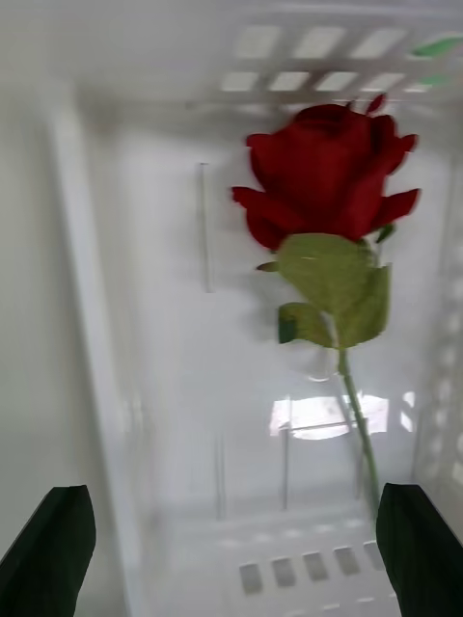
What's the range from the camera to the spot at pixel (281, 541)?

approximately 29.8 cm

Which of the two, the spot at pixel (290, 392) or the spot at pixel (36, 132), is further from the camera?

the spot at pixel (290, 392)

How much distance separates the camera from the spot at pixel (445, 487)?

approximately 30.4 cm

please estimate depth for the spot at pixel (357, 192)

approximately 16.4 cm

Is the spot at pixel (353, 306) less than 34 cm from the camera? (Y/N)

Y

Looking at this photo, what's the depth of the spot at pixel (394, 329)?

approximately 26.0 cm

